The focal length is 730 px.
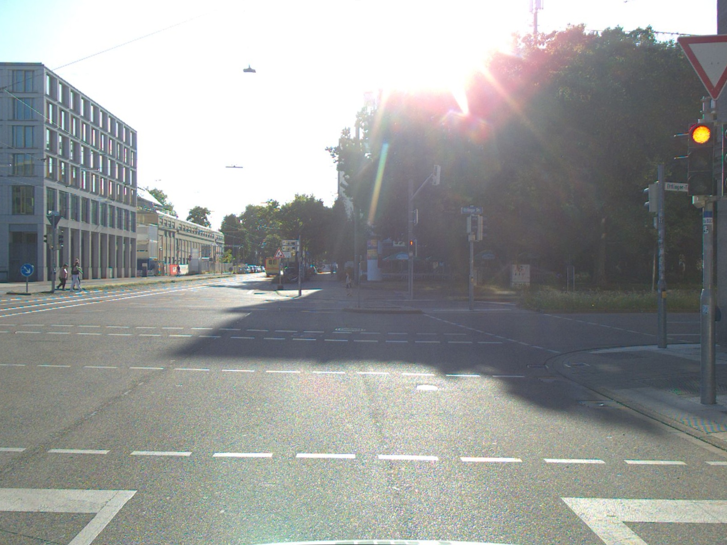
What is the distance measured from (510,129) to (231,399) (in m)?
38.9

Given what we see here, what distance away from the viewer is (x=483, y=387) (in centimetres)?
1013

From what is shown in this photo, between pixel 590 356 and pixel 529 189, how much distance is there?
29.7 m

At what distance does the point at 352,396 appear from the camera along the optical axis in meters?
9.15

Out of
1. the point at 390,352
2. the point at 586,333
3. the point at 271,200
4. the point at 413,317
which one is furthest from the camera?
the point at 271,200

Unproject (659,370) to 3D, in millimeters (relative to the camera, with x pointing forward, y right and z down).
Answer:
(11270, 4512, 1428)

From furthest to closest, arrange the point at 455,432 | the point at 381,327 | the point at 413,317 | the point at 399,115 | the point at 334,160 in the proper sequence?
the point at 334,160, the point at 399,115, the point at 413,317, the point at 381,327, the point at 455,432

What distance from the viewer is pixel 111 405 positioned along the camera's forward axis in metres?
8.19

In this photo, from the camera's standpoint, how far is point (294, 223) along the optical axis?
7731 centimetres

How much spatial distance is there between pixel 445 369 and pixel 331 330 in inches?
274

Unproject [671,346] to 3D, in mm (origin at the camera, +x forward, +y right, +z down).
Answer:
(14572, 6076, 1396)

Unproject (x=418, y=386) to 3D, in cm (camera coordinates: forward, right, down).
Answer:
(1008, 75, 149)

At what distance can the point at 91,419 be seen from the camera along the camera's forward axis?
7.48 metres

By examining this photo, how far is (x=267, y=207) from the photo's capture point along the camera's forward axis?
78012 mm

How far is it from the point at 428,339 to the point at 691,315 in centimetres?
1052

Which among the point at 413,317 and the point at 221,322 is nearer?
the point at 221,322

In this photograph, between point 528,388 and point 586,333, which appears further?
point 586,333

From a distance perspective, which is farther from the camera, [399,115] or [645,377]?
[399,115]

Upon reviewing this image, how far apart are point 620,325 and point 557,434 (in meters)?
13.6

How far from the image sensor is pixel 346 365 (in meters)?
12.2

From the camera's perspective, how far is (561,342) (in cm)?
1638

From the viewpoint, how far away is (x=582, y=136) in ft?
141

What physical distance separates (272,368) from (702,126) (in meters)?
6.98
